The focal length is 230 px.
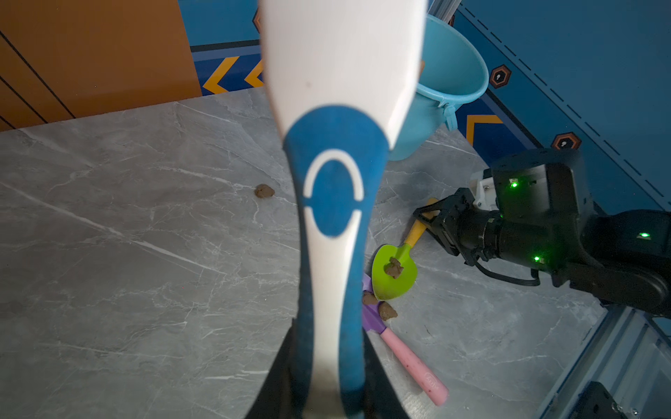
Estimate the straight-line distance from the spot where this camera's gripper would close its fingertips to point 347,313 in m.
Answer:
0.045

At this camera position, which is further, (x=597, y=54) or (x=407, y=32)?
(x=597, y=54)

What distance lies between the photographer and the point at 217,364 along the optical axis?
11.40 inches

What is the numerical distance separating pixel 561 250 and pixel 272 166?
40.1 centimetres

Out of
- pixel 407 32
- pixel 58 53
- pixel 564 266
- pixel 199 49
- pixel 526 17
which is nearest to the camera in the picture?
pixel 407 32

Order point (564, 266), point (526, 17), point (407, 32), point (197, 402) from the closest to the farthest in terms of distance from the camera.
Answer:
1. point (407, 32)
2. point (564, 266)
3. point (197, 402)
4. point (526, 17)

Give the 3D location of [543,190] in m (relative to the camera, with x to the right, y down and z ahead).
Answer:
(0.209, -0.014, 0.227)

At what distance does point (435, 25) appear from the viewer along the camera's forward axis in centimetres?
42.4

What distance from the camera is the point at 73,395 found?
250 mm

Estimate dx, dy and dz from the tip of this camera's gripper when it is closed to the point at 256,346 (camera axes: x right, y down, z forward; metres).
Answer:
(-0.094, 0.122, 0.211)

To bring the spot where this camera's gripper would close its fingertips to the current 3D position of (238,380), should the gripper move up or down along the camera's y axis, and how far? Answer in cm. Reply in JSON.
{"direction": "down", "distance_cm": 14.9}

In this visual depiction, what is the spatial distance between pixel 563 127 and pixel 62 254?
0.875 meters

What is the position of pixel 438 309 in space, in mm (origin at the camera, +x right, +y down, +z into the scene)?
(181, 160, 386)

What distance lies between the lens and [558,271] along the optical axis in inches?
9.33

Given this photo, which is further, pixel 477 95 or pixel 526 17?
pixel 526 17

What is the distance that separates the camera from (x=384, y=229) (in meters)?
0.424

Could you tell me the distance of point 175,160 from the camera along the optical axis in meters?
0.386

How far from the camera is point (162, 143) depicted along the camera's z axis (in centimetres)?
39.3

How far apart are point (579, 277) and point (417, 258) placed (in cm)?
21.3

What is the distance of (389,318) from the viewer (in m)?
0.356

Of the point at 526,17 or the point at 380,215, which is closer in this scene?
the point at 380,215

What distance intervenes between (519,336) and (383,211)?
30.3cm

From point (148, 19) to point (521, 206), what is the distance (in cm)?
53.4

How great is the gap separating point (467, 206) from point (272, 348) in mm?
330

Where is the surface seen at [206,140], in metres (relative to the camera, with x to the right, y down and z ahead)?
(-0.214, -0.108, 0.415)

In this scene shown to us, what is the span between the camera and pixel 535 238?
251 mm

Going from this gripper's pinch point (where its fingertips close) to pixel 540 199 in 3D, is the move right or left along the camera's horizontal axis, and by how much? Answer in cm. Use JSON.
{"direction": "right", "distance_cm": 20.9}
